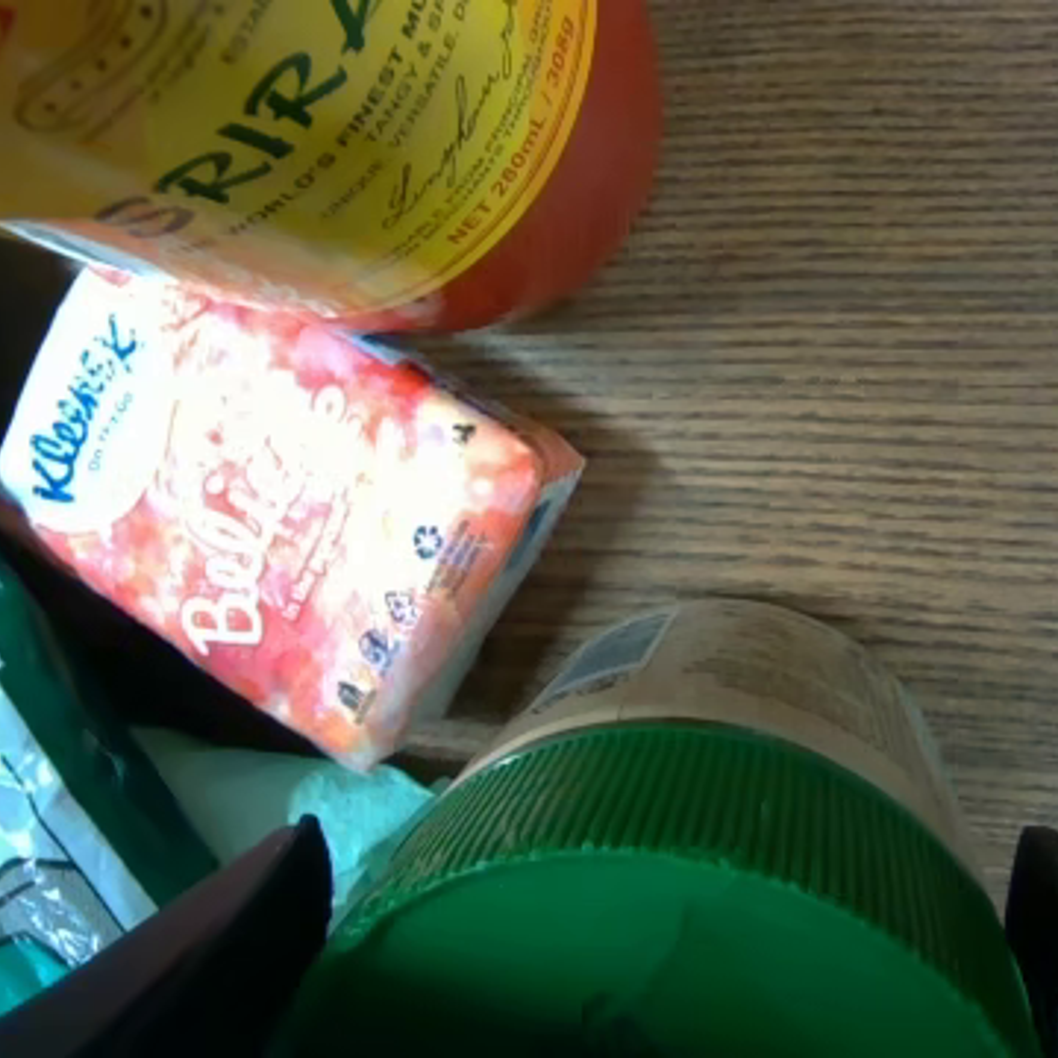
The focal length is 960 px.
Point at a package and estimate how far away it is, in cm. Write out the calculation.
Location: (274, 489)
Edge pixels: (30, 379), (488, 619)
Size in pixels = √((488 - 30)² + (619 - 379)²) = 517 px
Real size ≈ 7.6 cm
Distance from the camera = focal length × real size / size in pixels = 960 × 7.6 / 517 = 14.1 cm
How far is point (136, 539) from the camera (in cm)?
13.7
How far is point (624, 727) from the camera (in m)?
0.081
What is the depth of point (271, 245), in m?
0.077
